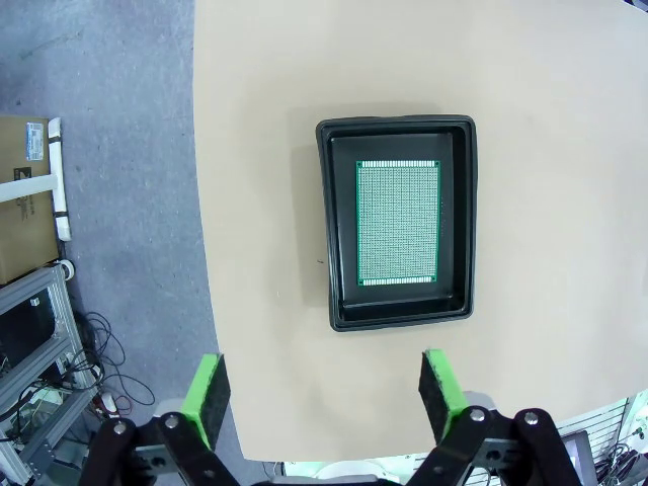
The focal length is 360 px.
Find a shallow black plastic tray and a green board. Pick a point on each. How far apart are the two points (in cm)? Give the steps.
Shallow black plastic tray: pixel (417, 137), depth ≈ 31.5 cm
Green board: pixel (397, 191), depth ≈ 32.9 cm
Offset across the image ≈ 5.2 cm
Depth offset = 32.9 - 31.5 = 1.4 cm
Distance = sqrt(offset across the image^2 + depth offset^2) = sqrt(5.2^2 + 1.4^2) = 5.4 cm
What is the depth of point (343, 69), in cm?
30.2
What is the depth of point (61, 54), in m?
1.031
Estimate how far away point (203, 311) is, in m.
1.317
